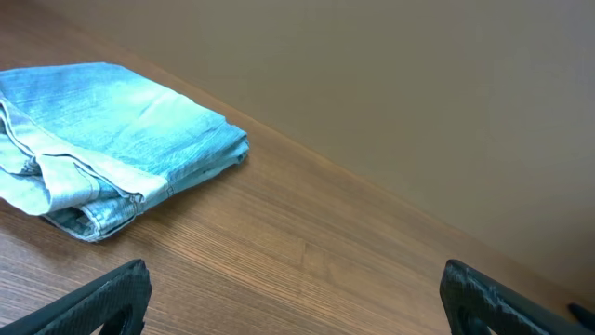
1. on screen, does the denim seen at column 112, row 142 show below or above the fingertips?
Above
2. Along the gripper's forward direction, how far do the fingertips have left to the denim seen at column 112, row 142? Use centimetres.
22.9 cm
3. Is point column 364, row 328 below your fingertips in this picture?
Yes
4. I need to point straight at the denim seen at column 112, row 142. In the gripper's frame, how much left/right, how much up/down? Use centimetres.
Left 19.8 cm and down 4.5 cm
